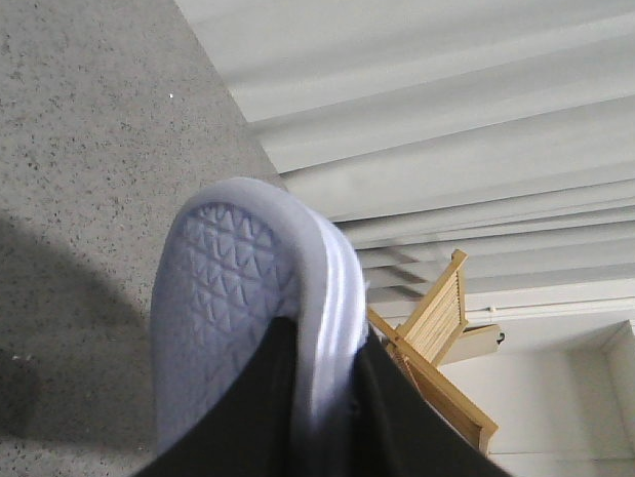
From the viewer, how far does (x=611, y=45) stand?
56.1 cm

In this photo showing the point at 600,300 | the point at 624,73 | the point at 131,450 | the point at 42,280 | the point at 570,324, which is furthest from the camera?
the point at 570,324

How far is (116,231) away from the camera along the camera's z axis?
0.36 metres

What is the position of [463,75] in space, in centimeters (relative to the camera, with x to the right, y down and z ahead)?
(17.8, -19.9, 61.1)

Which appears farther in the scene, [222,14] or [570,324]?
[570,324]

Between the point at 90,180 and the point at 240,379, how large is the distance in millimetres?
297

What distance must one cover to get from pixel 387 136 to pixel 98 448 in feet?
1.65

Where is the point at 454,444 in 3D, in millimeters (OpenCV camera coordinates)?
(19, 29, 72)

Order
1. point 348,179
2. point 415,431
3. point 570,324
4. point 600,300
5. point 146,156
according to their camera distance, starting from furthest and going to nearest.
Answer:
point 570,324 > point 600,300 > point 348,179 > point 146,156 > point 415,431

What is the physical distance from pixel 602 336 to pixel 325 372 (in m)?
1.77

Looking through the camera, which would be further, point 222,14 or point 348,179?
point 348,179

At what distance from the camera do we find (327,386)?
0.09 m

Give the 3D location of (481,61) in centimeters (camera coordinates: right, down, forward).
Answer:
(18.4, -19.9, 56.1)

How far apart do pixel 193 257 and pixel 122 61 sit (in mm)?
306

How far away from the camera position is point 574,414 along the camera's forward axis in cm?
171.3

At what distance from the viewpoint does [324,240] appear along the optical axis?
0.11m

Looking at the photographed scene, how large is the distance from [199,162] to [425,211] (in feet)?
1.74

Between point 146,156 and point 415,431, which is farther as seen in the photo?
point 146,156

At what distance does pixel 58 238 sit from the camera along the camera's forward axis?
309 millimetres

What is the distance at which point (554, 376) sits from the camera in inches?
69.12

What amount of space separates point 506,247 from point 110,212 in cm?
87.2

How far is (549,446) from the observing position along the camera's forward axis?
1.71 meters

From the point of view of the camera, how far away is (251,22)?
1.741 feet
